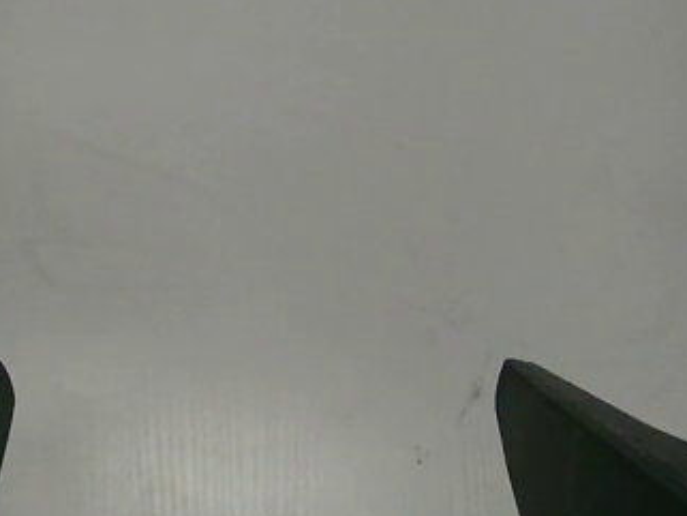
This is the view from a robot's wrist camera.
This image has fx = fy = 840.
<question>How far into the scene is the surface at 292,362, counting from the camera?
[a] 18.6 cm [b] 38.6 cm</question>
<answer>[b]</answer>
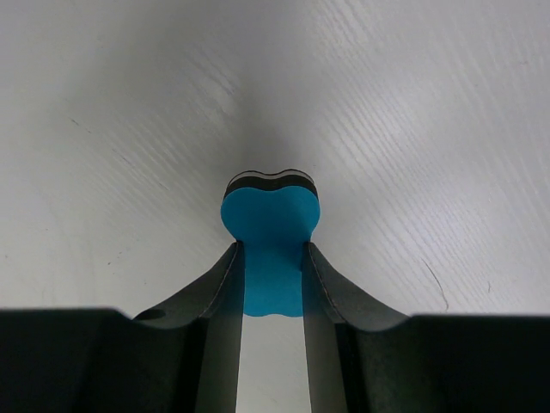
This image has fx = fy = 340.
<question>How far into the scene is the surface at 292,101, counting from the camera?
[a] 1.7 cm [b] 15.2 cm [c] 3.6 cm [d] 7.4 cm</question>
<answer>[b]</answer>
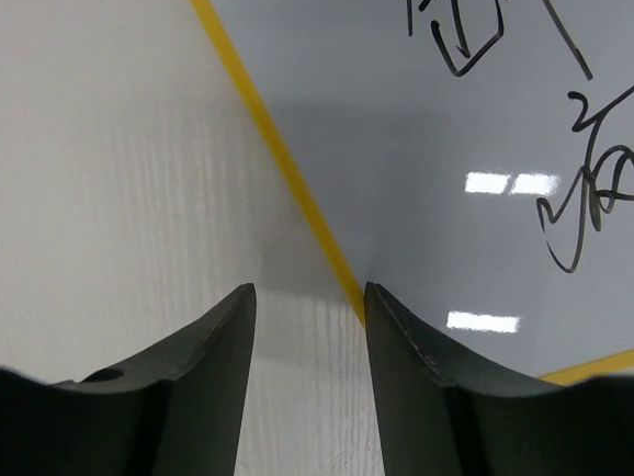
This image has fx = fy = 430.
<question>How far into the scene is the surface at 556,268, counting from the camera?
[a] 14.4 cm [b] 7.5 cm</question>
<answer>[a]</answer>
